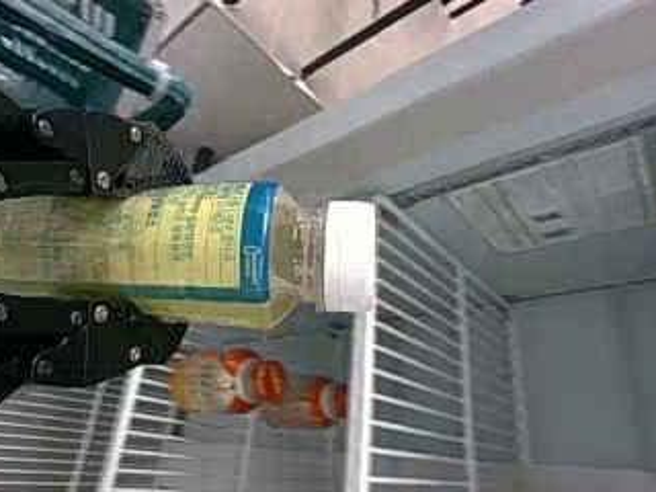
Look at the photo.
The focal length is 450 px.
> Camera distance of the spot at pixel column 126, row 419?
444 mm.
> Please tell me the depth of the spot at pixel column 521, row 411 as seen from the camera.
536 mm.
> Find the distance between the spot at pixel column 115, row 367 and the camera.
142 mm.
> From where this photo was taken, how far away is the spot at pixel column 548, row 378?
537 mm.
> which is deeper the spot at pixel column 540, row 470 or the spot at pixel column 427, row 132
The spot at pixel column 540, row 470.
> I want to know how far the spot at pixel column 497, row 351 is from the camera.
553 mm.
